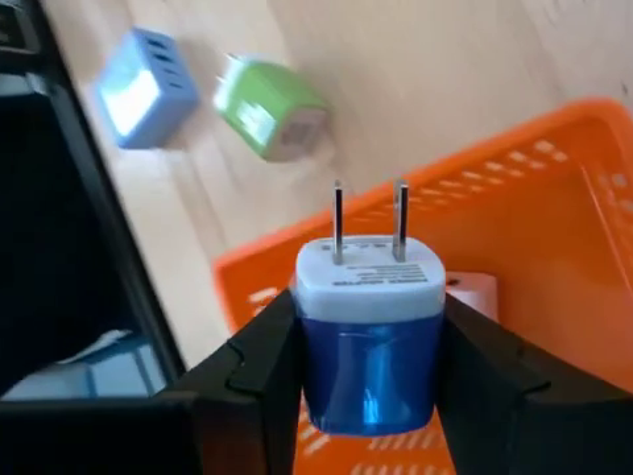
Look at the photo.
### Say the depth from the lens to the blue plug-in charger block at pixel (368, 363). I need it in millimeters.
It's 81 millimeters away.

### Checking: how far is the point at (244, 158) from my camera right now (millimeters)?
Its depth is about 237 millimeters.

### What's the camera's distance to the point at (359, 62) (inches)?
Close to 7.3 inches.

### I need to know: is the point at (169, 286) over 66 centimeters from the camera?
no

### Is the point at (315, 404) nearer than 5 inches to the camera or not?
yes

